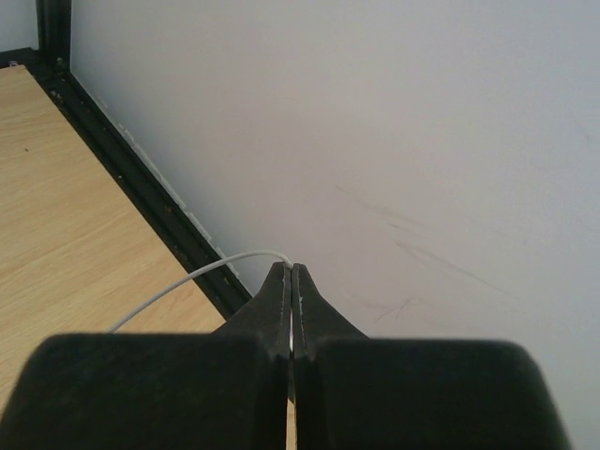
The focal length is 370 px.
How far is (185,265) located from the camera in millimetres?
500

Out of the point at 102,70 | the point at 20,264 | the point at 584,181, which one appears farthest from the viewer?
the point at 102,70

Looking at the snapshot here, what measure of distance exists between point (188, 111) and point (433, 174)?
0.302 meters

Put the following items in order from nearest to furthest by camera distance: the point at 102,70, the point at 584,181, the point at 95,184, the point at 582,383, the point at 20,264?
the point at 584,181
the point at 582,383
the point at 20,264
the point at 95,184
the point at 102,70

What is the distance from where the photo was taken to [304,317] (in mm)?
89

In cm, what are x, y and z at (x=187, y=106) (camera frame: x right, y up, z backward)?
(-13.5, 14.2, -44.3)

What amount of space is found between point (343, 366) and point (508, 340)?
35.7cm

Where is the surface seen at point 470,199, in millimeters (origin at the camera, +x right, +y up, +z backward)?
(133, 20, -287)

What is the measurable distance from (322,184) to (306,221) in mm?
58

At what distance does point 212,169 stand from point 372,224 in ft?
0.744

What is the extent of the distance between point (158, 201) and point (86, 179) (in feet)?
0.324

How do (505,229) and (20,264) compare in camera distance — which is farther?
(20,264)

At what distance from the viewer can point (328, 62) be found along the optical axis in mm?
304

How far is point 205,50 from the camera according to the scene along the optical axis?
0.381 metres

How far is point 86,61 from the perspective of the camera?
530 millimetres

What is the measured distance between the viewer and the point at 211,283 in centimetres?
51.8

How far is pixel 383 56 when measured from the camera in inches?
10.77

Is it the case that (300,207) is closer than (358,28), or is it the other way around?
(358,28)

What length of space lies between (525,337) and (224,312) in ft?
1.153

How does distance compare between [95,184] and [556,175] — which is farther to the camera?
[95,184]

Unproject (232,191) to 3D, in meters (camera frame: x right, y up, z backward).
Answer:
(-0.085, 0.043, -0.470)

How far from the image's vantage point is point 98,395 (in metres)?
0.030

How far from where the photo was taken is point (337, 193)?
14.43 inches
